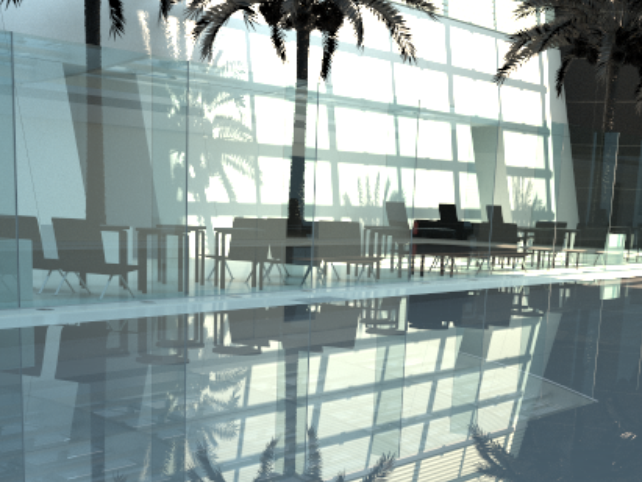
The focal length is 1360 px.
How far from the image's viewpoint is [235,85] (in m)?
17.6

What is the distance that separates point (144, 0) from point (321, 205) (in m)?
9.13

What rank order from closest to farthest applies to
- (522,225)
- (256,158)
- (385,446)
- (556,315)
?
1. (385,446)
2. (556,315)
3. (256,158)
4. (522,225)

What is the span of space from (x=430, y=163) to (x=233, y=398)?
13.4 m

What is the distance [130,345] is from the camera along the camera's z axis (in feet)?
38.8

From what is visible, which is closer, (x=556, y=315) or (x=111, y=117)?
(x=111, y=117)

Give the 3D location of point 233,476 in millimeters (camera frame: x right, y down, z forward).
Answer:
(-414, 1081, 6400)

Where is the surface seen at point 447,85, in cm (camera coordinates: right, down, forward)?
(324, -381, 3739)

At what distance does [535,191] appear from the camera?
25515 mm

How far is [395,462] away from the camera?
6919 mm

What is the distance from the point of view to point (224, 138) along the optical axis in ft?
57.1

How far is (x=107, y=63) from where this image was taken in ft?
51.0

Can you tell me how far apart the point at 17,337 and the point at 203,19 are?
14.2 m

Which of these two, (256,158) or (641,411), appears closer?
(641,411)

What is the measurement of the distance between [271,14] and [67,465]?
20.7m

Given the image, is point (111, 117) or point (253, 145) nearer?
point (111, 117)

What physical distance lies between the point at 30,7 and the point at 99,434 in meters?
18.0

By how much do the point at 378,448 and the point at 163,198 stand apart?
949cm

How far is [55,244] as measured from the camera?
14881mm

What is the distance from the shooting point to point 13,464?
650cm

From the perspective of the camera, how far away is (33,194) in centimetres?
1460

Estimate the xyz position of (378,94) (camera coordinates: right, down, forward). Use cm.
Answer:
(81, -197, 2055)

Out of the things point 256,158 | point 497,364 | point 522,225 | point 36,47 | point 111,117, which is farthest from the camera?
point 522,225
